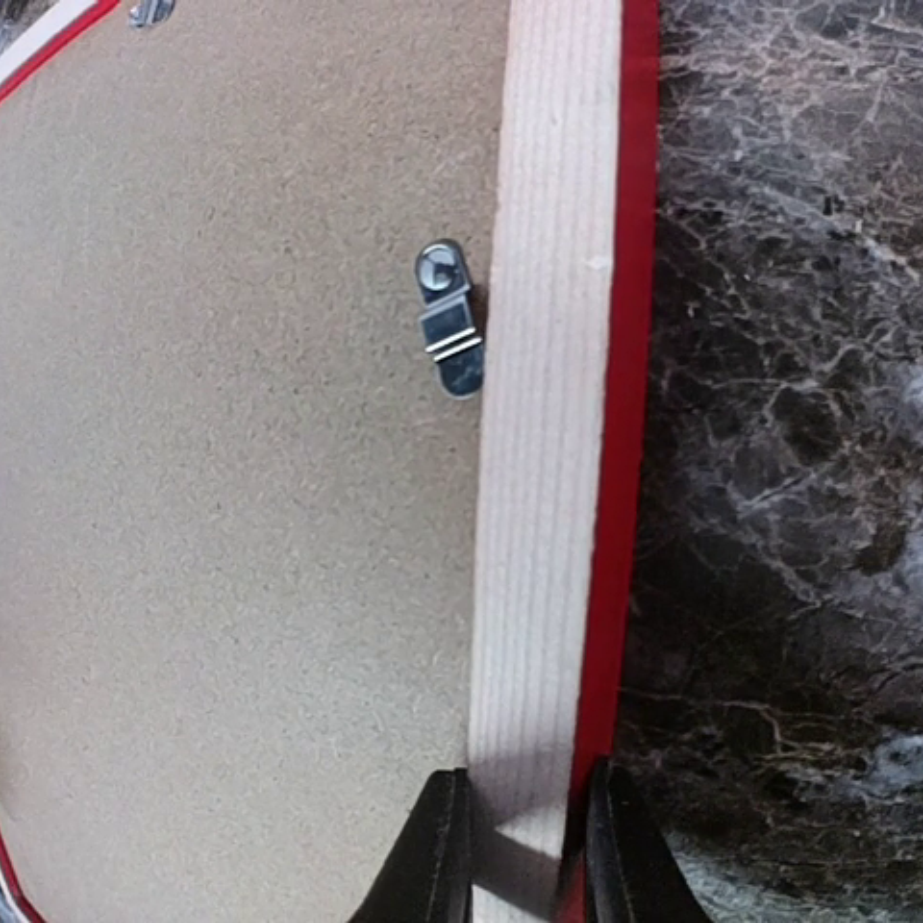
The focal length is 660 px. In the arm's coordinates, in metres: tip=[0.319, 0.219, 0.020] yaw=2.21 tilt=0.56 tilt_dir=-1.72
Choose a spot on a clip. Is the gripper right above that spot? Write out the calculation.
Clip: pixel (443, 318)
Going straight down, the gripper lands at: (529, 796)
Gap right in the picture ≈ -0.014 m
Gap up in the picture ≈ 0.073 m
Picture right, in the arm's axes = (cos(yaw), sin(yaw)) = (cos(2.21), sin(2.21)) = (-0.597, 0.803)
Picture up, in the arm's axes = (-sin(yaw), cos(yaw)) = (-0.803, -0.597)
Move = gap right × picture right + gap up × picture up = -0.014 × (-0.597, 0.803) + 0.073 × (-0.803, -0.597) = (-0.050, -0.055) m
Goal = tip + move = (0.319, 0.219) + (-0.050, -0.055) = (0.269, 0.164) m
Length of the move = √((-0.050)² + (-0.055)²) = 0.074 m
Lined up (within 0.02 m)? 0.074 ≥ 0.02, so no
